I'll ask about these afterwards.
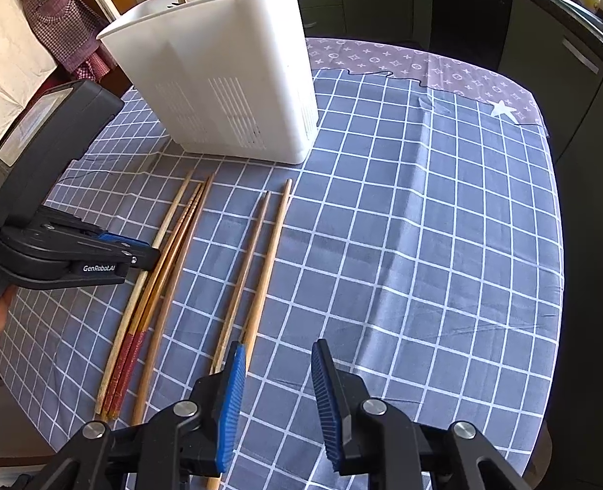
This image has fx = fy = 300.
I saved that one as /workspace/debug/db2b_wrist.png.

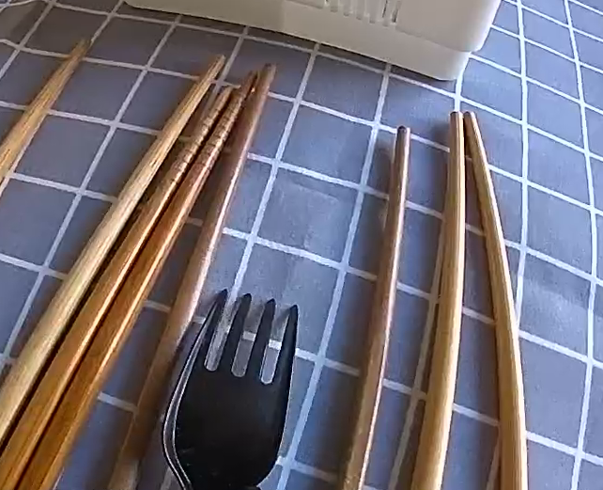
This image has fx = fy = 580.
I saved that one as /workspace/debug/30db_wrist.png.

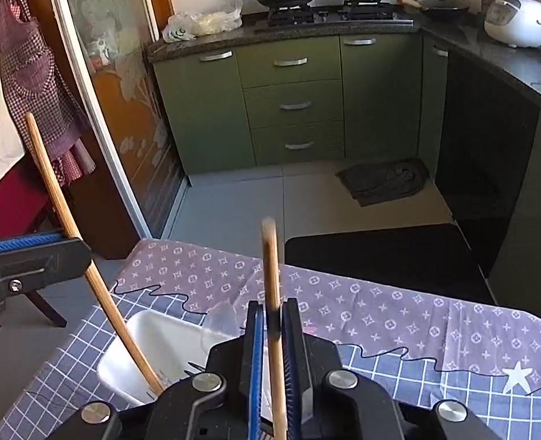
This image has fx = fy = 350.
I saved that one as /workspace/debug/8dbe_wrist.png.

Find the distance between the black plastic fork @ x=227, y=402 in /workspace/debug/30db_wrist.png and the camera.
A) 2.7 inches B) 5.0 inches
B
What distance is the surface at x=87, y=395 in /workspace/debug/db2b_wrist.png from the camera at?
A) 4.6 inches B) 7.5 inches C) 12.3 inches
B
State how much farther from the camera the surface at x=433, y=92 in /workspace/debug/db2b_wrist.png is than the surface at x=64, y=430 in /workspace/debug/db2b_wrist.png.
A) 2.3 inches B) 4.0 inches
B
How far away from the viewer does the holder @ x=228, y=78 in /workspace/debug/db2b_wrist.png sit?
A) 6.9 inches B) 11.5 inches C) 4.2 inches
A
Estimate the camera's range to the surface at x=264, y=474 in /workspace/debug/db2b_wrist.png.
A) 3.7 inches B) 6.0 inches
B
